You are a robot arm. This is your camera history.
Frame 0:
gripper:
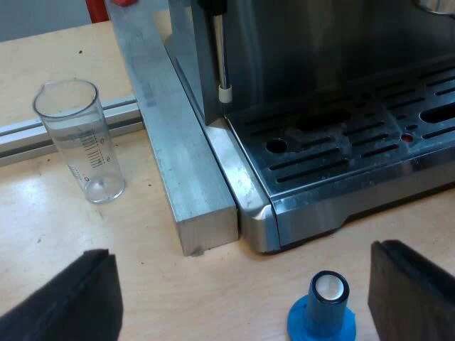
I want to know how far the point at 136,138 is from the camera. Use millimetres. Approximately 488 millimetres.
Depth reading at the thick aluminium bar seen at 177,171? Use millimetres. Approximately 380 millimetres.
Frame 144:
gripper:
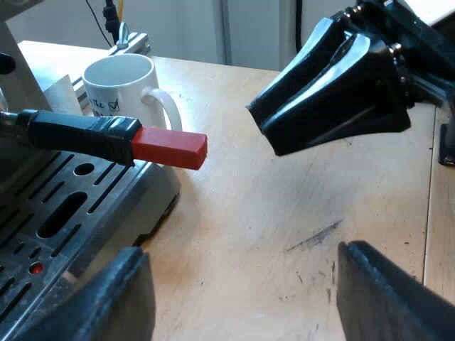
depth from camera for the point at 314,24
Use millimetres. Approximately 1325 millimetres.
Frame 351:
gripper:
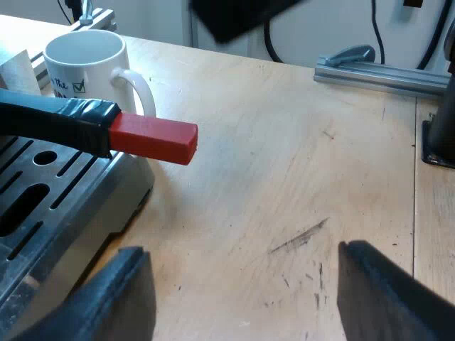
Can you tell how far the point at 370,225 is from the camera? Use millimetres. Approximately 394 millimetres.
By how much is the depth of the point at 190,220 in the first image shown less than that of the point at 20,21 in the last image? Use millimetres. 350 millimetres.
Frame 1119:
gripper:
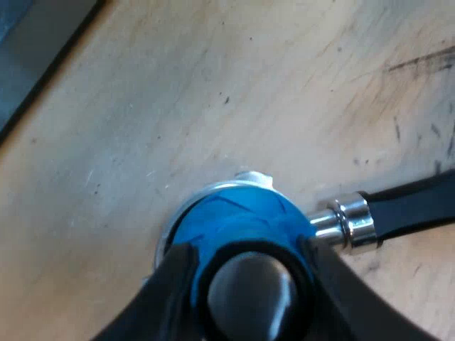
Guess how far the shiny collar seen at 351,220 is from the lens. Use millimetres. Approximately 177 millimetres.
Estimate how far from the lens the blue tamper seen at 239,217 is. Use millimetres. Approximately 134 millimetres.
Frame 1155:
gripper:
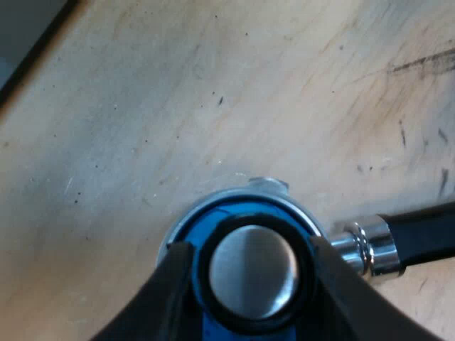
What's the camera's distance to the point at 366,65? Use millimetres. Approximately 184 millimetres.
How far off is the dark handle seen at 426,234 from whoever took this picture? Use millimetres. Approximately 154 millimetres.
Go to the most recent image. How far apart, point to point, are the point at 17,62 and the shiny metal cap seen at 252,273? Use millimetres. Approximately 128 millimetres.
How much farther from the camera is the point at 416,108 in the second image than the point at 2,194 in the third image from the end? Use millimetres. 228 millimetres.
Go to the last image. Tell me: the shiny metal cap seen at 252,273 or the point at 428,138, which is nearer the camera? The shiny metal cap seen at 252,273.
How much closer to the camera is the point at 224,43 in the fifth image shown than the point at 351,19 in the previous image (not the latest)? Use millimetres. 44 millimetres.
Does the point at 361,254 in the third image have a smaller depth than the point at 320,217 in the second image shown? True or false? True.
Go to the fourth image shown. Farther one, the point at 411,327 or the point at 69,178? The point at 69,178.
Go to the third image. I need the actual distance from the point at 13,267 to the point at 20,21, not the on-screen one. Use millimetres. Approximately 555 millimetres.
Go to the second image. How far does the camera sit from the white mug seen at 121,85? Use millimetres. Approximately 457 millimetres.
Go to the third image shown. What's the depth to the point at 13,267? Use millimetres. Approximately 282 millimetres.
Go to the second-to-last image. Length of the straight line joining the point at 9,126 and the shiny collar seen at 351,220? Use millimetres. Approximately 152 millimetres.
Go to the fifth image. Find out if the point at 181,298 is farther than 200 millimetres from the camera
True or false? False.
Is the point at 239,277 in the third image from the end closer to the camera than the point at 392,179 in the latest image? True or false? False.
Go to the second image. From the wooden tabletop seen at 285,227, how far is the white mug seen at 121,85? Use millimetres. Approximately 226 millimetres.
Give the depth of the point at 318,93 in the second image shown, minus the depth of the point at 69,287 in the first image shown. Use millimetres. 135 millimetres.
